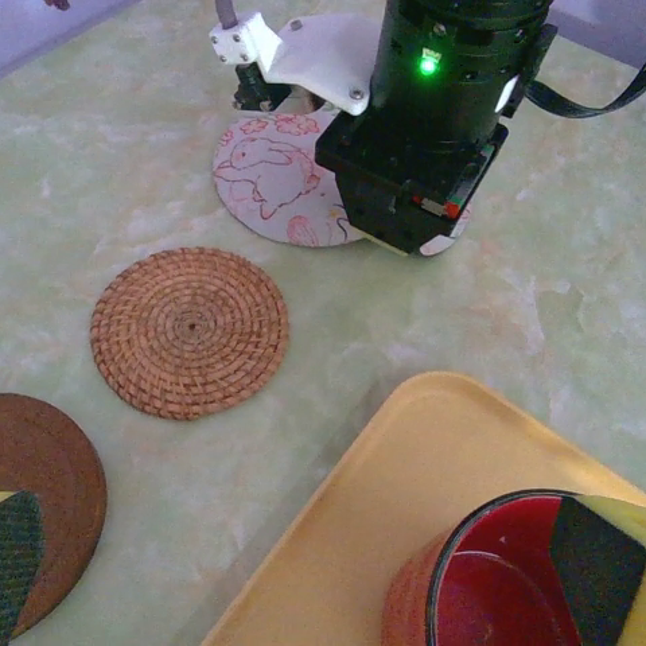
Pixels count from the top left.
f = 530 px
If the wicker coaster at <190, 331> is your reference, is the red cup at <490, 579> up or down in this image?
Down.
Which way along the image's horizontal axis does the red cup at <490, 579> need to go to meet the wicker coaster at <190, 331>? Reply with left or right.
Left.
